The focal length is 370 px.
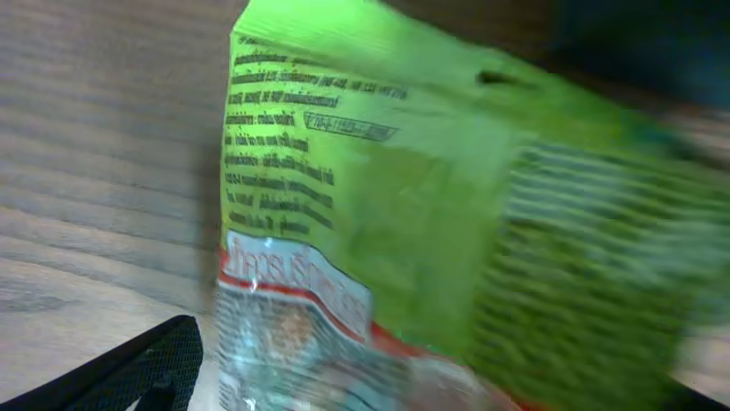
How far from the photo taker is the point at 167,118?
102mm

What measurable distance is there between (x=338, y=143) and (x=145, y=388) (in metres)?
0.066

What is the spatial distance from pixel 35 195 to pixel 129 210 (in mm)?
27

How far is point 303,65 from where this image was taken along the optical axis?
0.303ft

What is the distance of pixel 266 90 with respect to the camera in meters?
0.092

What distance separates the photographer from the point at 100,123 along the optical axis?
0.333ft

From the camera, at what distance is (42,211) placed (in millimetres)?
105

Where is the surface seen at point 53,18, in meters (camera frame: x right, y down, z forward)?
(-0.083, -0.050, 0.097)

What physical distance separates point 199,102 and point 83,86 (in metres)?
0.032

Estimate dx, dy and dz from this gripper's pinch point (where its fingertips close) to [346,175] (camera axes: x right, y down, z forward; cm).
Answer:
(-0.4, -4.1, -0.7)

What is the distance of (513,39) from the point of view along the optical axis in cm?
9.9

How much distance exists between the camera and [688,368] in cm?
11.4

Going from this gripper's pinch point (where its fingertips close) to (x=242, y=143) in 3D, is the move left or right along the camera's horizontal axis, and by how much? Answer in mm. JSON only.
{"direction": "left", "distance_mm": 30}

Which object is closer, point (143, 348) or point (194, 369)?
point (143, 348)

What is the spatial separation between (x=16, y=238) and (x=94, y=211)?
25 mm

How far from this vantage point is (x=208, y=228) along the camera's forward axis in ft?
0.349

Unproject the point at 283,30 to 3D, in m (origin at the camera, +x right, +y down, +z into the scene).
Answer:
(-0.021, -0.045, 0.094)

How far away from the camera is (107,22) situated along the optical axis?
0.098 m

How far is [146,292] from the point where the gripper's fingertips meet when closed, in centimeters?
6.7

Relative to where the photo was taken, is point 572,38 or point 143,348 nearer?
point 143,348

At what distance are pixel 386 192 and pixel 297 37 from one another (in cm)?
4.6

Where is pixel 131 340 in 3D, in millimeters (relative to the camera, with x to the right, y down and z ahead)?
(-49, 28, 76)
